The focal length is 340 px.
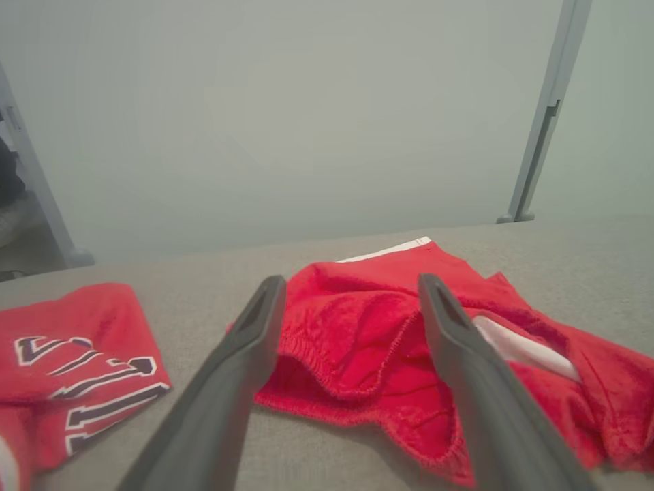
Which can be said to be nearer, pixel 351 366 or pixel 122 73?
pixel 351 366

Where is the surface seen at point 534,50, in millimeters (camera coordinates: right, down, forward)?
(392, -370, 590)

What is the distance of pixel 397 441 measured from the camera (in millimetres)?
169

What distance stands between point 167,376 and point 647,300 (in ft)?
1.406

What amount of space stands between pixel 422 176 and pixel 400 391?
1.805 feet

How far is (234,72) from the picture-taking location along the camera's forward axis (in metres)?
0.537

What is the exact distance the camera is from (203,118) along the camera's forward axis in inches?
22.27

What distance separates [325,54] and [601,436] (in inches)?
22.85

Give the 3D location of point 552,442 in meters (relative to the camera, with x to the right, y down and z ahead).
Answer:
(0.037, 0.032, 0.052)

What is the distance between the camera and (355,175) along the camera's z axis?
0.661 metres

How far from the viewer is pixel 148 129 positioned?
1.842 ft

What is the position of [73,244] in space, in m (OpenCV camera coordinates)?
(-0.466, -0.002, 0.645)

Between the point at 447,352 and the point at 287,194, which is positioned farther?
the point at 287,194

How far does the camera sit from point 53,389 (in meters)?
0.194

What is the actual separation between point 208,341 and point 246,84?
43.7cm

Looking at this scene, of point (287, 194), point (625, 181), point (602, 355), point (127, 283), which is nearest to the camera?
point (602, 355)

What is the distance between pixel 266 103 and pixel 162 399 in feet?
1.582

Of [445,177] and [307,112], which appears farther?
[445,177]

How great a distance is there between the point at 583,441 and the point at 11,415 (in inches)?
12.36

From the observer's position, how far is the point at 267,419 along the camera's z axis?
0.692ft

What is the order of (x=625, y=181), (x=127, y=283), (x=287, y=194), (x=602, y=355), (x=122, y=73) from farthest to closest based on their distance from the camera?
1. (x=625, y=181)
2. (x=287, y=194)
3. (x=122, y=73)
4. (x=127, y=283)
5. (x=602, y=355)

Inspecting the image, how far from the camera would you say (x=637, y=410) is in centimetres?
17.0

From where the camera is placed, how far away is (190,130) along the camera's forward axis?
22.52 inches
